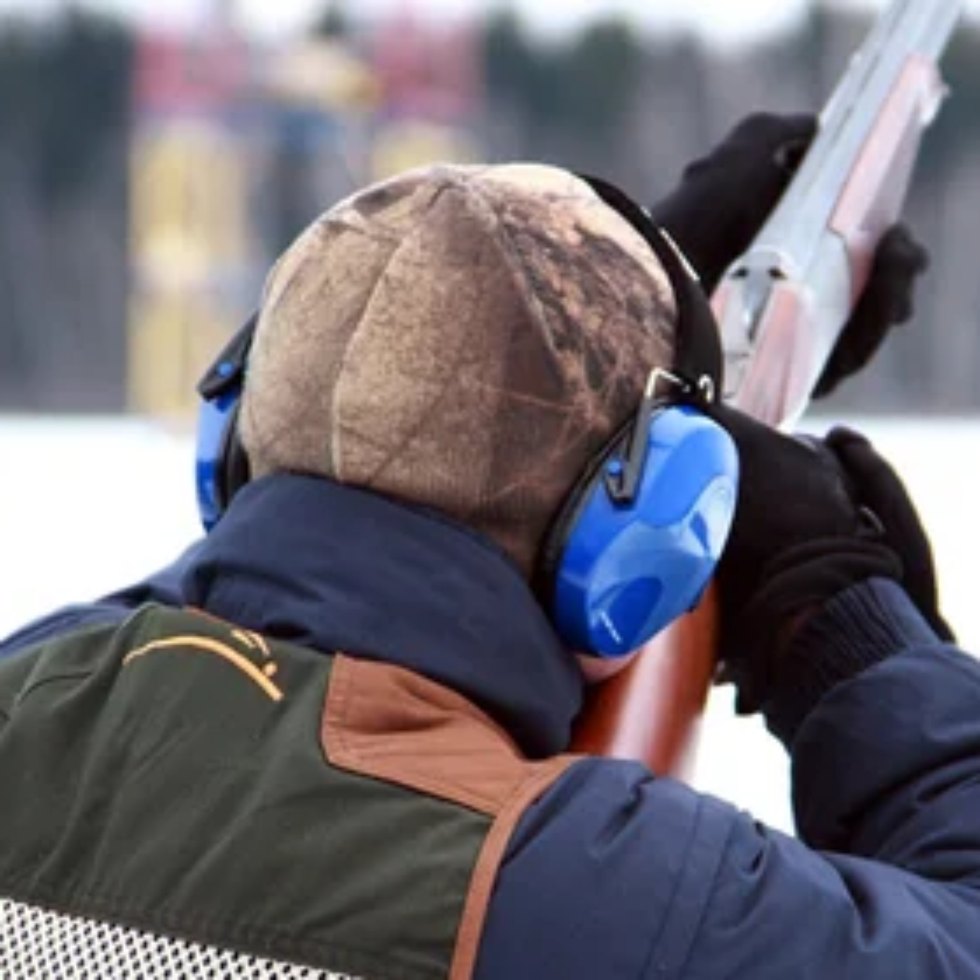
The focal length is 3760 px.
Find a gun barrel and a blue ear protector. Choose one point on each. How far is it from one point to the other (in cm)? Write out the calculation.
Gun barrel: at (876, 113), depth ≈ 212.7 cm
Blue ear protector: at (617, 495), depth ≈ 137.3 cm
Gap in the image plane ≈ 28.0 cm
Depth gap = 212.7 - 137.3 = 75.4 cm
Distance = √(gap in the image plane² + depth gap²) = √(28.0² + 75.4²) = 80.4 cm
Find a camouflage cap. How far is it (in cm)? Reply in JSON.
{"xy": [460, 344], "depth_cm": 134.7}
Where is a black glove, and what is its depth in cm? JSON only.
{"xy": [810, 544], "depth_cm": 150.9}
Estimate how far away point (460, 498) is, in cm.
135.9
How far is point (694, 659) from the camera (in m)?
1.56
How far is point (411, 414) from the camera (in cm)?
134.7
